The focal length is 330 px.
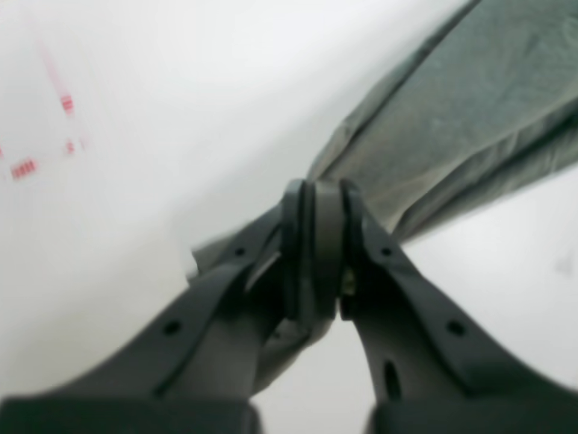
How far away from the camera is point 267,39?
0.261 m

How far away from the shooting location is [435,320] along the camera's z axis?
0.199 feet

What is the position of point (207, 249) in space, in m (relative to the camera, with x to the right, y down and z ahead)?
(-0.065, 0.027, 0.273)

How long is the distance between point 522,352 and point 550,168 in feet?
0.462

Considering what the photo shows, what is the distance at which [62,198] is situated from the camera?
0.964ft

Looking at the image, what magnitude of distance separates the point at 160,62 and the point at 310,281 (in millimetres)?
256

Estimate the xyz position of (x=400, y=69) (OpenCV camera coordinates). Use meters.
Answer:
(0.084, -0.110, 0.239)

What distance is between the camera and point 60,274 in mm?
296

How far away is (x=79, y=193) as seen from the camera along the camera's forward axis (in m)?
0.291

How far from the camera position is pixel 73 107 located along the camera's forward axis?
29.0 cm

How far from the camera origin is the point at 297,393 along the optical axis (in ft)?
0.863

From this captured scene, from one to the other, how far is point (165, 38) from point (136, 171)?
4.36 inches

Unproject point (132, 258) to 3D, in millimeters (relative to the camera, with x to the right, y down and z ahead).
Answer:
(-129, 35, 284)

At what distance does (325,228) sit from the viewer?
3.72 inches

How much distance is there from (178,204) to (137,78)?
0.109 meters

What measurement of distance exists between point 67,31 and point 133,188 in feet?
0.474

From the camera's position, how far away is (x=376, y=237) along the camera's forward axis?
91mm

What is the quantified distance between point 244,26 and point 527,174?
0.246 m
